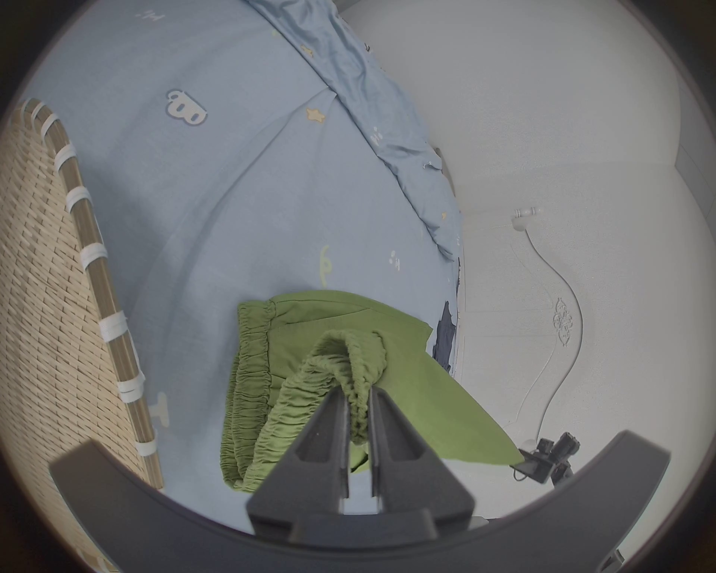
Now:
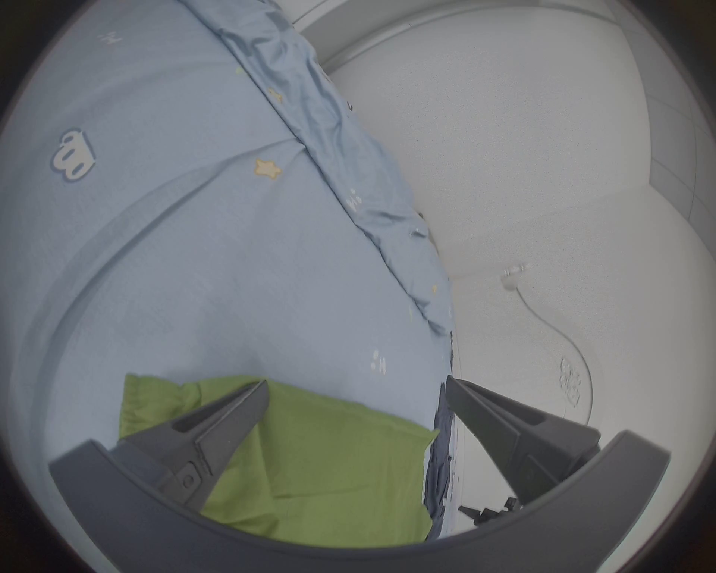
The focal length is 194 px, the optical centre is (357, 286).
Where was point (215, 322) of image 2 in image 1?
[303, 211]
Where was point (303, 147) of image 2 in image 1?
[335, 94]
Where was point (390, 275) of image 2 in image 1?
[405, 199]
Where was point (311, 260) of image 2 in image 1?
[350, 181]
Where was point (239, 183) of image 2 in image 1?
[301, 127]
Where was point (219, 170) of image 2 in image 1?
[288, 118]
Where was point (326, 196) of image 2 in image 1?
[355, 134]
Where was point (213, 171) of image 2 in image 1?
[285, 120]
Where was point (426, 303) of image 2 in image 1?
[436, 228]
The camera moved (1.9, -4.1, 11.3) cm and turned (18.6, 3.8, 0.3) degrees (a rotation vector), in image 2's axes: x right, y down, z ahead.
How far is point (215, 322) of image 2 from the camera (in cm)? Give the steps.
Match in image 1: (303, 211)
Lens distortion: too large to triangulate
Depth by eye ≈ 11.5 cm
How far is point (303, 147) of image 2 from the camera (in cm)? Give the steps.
Match in image 1: (335, 94)
Lens distortion: too large to triangulate
Depth by eye ≈ 26.4 cm
